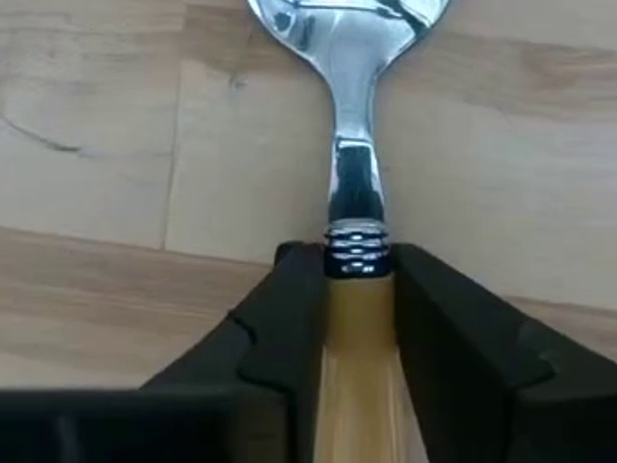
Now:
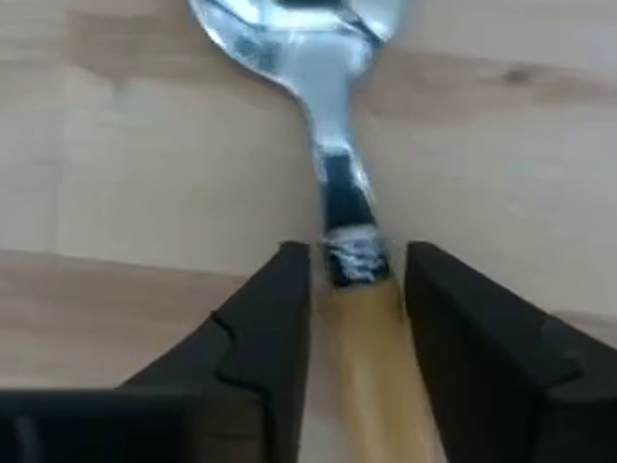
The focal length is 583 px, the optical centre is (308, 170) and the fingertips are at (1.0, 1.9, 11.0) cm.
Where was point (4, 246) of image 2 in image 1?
[109, 240]
